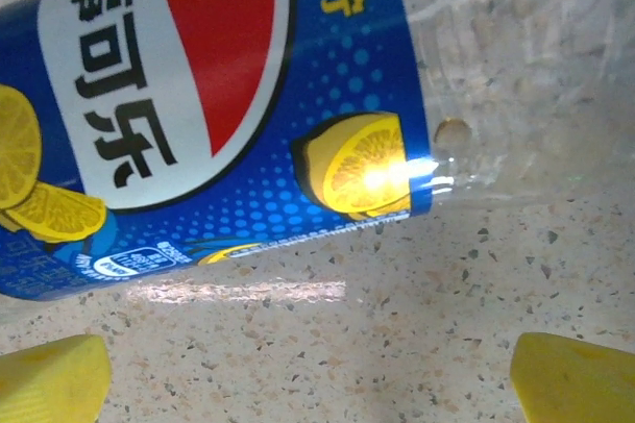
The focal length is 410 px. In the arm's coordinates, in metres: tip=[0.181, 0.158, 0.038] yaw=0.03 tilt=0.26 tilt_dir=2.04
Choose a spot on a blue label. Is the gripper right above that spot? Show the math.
Blue label: pixel (225, 141)
Going straight down, the gripper lands at: (319, 296)
Gap right in the picture ≈ -0.007 m
Gap up in the picture ≈ 0.050 m
Picture right, in the arm's axes = (cos(yaw), sin(yaw)) = (cos(0.03), sin(0.03)) = (1.000, 0.030)
Picture up, in the arm's axes = (-sin(yaw), cos(yaw)) = (-0.030, 1.000)
Move = gap right × picture right + gap up × picture up = -0.007 × (1.000, 0.030) + 0.050 × (-0.030, 1.000) = (-0.009, 0.050) m
Target = tip + move = (0.181, 0.158) + (-0.009, 0.050) = (0.172, 0.208) m
Distance to move = √((-0.009)² + 0.050²) = 0.051 m
Lined up (within 0.02 m)? 0.051 ≥ 0.02, so no
